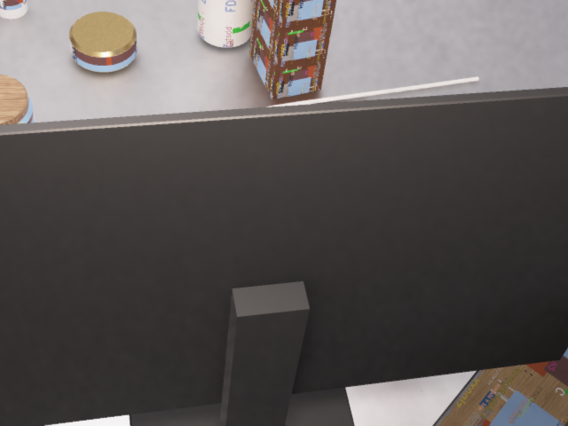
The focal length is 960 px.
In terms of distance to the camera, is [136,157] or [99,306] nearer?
[136,157]

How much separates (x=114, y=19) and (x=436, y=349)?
64.3 cm

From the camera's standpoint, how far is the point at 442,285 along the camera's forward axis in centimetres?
78.3

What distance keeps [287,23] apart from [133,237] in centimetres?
55.3

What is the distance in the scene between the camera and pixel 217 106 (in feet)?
4.019

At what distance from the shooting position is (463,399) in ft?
6.687

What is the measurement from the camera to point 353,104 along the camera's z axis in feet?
1.952

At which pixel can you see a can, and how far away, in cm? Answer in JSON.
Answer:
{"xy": [103, 42], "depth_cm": 122.6}

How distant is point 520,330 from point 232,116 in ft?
1.370

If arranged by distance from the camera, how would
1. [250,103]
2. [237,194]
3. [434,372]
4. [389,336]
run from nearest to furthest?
[237,194] → [389,336] → [434,372] → [250,103]

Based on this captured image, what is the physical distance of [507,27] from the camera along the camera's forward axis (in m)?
1.371

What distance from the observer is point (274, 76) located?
1207 millimetres

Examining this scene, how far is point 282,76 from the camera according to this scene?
3.976ft

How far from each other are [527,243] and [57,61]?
72.3 centimetres

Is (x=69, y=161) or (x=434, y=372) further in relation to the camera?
(x=434, y=372)

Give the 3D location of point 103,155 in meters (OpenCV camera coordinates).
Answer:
(-0.109, -0.035, 0.584)

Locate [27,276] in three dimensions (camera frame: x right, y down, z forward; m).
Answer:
(-0.178, 0.044, 0.668)

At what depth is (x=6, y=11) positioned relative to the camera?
1.276 metres
